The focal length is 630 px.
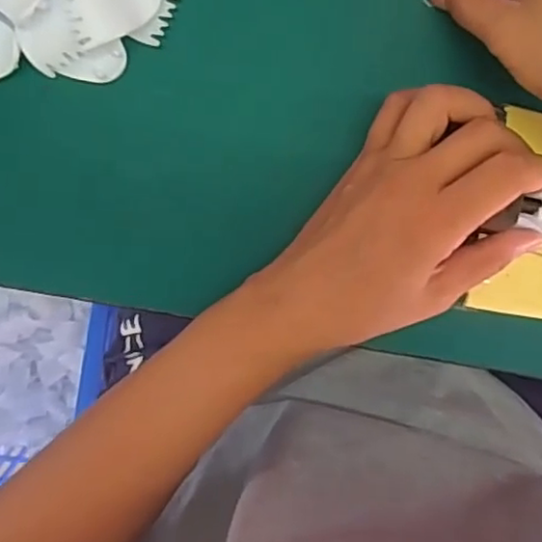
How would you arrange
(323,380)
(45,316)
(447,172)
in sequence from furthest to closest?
1. (45,316)
2. (323,380)
3. (447,172)

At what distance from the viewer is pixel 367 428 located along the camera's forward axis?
1.309 ft

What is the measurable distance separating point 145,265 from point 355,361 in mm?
188

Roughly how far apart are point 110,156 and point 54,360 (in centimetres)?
71.5

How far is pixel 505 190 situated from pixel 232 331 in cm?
14.2

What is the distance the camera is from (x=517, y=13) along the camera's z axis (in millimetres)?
252

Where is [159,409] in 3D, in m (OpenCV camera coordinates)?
(-0.049, 0.061, 0.311)

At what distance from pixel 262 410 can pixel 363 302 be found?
0.522 feet

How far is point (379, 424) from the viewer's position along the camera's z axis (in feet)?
1.333

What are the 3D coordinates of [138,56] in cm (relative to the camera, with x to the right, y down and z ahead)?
(-6.7, -11.0, 31.5)

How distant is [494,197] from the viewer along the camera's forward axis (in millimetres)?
255

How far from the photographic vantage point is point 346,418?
40.5 centimetres

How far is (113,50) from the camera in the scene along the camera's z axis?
12.25 inches

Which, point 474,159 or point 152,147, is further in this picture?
point 152,147

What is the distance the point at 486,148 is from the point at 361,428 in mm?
199

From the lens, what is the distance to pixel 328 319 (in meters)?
0.299

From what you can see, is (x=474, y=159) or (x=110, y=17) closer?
(x=474, y=159)

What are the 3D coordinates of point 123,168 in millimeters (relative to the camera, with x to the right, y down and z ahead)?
(-74, -54, 328)

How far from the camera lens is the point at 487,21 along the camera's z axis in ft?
0.874

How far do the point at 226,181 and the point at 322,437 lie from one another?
154mm

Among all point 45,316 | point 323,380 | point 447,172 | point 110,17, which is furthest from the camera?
point 45,316

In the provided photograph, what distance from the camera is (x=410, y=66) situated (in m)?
0.317
